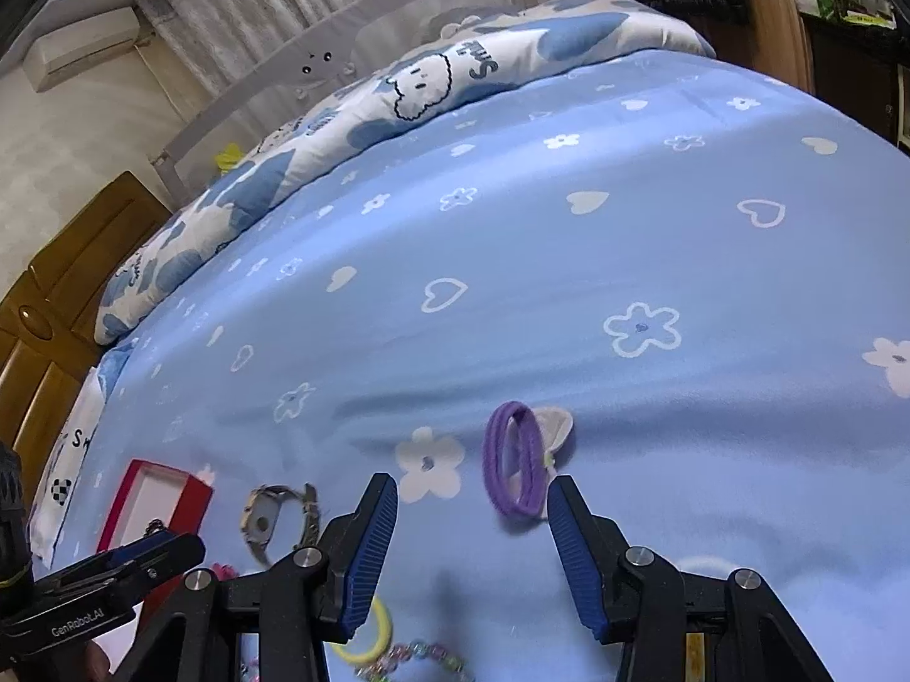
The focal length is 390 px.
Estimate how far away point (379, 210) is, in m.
0.438
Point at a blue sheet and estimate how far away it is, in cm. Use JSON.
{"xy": [667, 248], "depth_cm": 21.2}
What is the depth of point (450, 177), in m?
0.415
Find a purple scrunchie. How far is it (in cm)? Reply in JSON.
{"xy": [531, 497], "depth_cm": 15.4}
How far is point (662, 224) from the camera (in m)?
0.226
